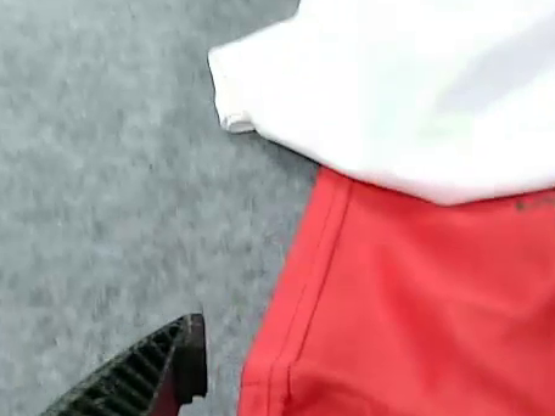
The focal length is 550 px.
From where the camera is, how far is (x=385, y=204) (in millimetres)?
224

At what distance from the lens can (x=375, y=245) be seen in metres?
0.214

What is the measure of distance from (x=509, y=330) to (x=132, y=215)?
6.01 inches

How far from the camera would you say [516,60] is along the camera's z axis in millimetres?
249

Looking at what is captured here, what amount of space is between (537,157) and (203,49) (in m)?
0.172

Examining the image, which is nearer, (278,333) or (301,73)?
(278,333)

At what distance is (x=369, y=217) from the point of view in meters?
0.222

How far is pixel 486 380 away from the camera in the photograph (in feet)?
0.574

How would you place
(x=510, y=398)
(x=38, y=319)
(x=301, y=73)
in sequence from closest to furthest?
(x=510, y=398)
(x=38, y=319)
(x=301, y=73)

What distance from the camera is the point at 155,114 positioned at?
0.907 feet

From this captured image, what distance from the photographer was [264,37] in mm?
295

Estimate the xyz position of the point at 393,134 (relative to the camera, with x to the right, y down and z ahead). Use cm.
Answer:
(4.8, -3.1, 23.8)

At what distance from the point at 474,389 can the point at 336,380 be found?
0.041m

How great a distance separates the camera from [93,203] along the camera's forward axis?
0.809ft

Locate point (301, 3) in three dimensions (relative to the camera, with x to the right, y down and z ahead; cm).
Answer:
(1.2, -10.9, 30.3)

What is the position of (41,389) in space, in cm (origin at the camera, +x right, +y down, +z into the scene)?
(-8.7, 6.8, 19.7)

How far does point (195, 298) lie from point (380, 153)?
9.6cm

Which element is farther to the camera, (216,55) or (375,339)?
(216,55)

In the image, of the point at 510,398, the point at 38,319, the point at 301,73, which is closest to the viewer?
the point at 510,398

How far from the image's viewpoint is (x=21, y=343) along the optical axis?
20.9 cm

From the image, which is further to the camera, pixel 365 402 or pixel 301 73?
pixel 301 73

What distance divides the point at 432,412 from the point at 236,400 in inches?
2.46
